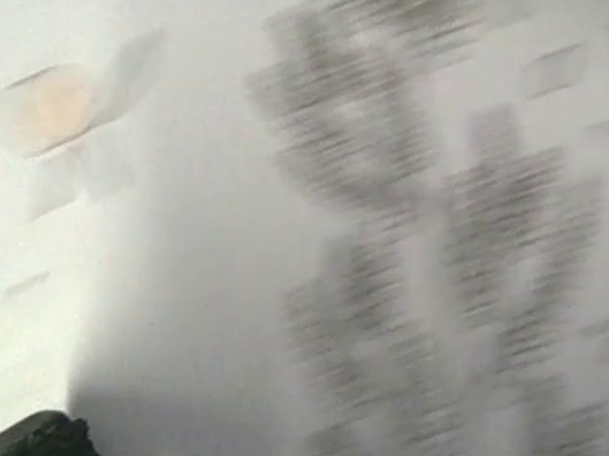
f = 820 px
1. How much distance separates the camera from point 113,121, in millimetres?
97 millimeters
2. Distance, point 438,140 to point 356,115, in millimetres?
10 millimeters
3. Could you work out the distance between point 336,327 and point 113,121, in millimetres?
35 millimeters
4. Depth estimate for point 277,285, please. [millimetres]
98 millimeters
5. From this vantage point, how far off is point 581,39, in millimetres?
89 millimeters
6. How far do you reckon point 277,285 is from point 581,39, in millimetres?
45 millimeters
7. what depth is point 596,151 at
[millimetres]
92 millimeters
